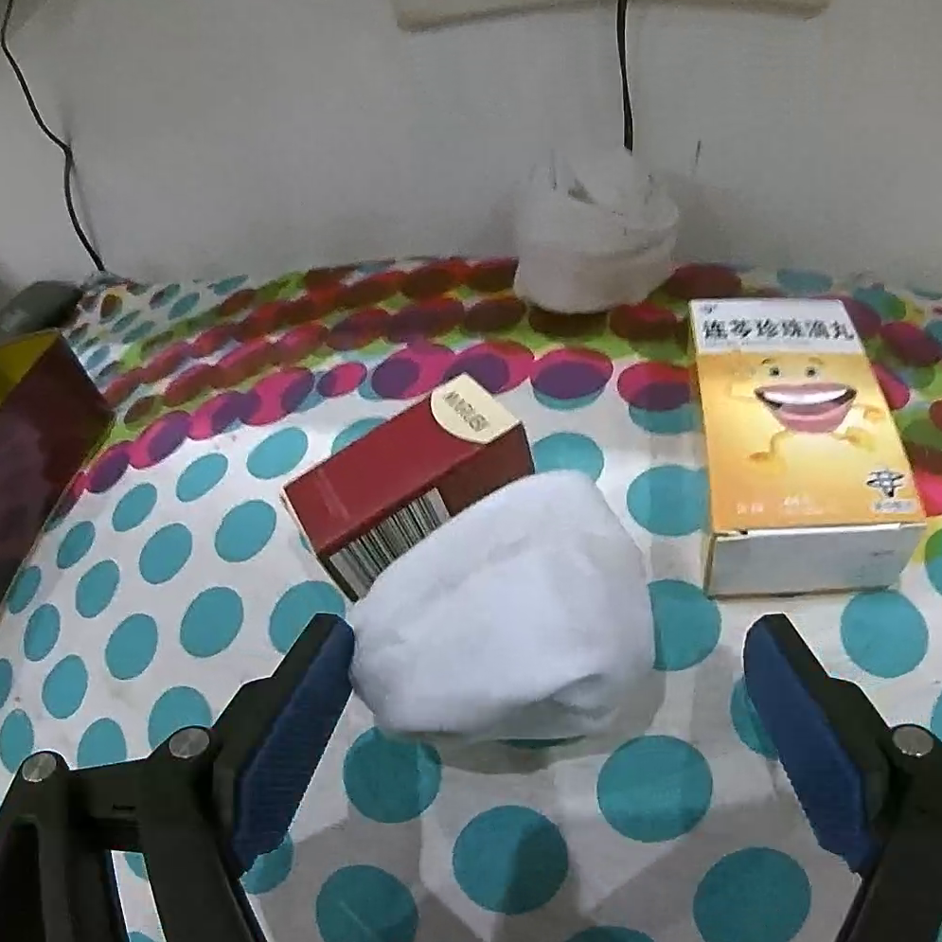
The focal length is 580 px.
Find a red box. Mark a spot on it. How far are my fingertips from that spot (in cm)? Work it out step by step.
Where the fingertips would meet: pixel (554, 625), depth ≈ 12.9 cm
Red box: pixel (410, 477), depth ≈ 13.9 cm
Forward = object depth - fingertip depth = 13.9 - 12.9 = 1.0 cm
Right of the fingertips ≈ -3.5 cm
Down from the fingertips ≈ -3.3 cm
Total distance = √(forward² + right² + down²) = √(1.0² + (-3.5)² + (-3.3)²) = 4.9 cm
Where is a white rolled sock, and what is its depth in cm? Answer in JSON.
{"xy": [509, 610], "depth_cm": 9.7}
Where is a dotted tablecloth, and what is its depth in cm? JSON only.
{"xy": [647, 780], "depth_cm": 11.1}
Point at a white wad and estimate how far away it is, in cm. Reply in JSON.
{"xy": [599, 231], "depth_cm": 19.0}
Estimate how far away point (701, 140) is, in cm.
20.3
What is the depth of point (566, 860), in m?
0.101
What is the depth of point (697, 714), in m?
0.119
